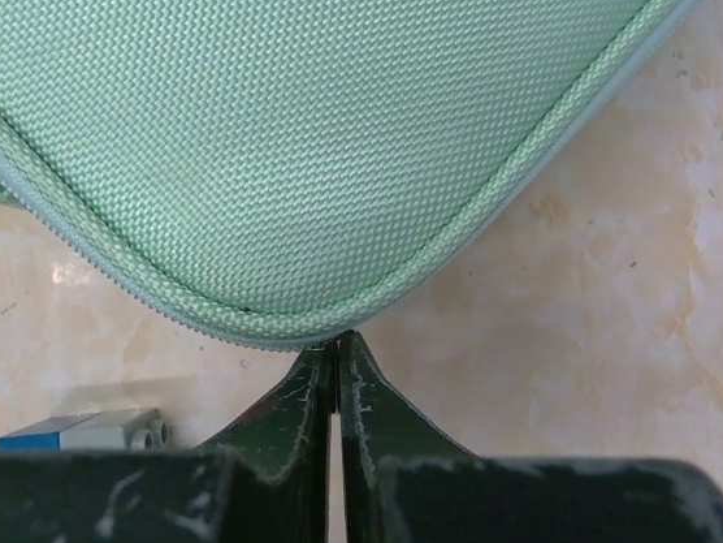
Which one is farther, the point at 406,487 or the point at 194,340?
the point at 194,340

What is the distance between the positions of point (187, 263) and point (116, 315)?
11.5 centimetres

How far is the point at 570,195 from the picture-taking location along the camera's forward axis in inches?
8.12

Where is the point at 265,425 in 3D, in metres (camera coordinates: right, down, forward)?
(-0.015, 0.024, 0.086)

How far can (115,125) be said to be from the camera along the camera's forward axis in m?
0.092

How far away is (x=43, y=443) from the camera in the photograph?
0.163 m

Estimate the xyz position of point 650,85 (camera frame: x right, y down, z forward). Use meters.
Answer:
(0.108, -0.070, 0.210)

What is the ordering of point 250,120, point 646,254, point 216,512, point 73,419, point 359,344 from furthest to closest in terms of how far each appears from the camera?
point 646,254
point 73,419
point 359,344
point 250,120
point 216,512

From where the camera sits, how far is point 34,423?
18.3 centimetres

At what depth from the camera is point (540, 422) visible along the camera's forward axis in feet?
0.657

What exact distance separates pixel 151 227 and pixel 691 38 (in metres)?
0.214

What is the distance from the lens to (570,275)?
0.204 metres

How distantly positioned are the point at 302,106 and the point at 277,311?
0.037 metres

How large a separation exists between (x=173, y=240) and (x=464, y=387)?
0.132 meters

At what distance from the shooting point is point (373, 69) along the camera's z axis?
0.098m

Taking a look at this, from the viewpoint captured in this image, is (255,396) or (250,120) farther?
(255,396)

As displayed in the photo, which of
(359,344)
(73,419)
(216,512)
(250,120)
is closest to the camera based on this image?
(216,512)

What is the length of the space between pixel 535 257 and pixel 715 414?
0.086 m

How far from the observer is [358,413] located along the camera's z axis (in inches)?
3.59

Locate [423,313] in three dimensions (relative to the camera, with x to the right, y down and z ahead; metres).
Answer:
(0.022, 0.015, 0.201)

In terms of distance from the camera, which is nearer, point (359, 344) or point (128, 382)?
point (359, 344)

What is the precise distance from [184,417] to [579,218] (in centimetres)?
15.8

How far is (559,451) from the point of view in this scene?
20.0cm
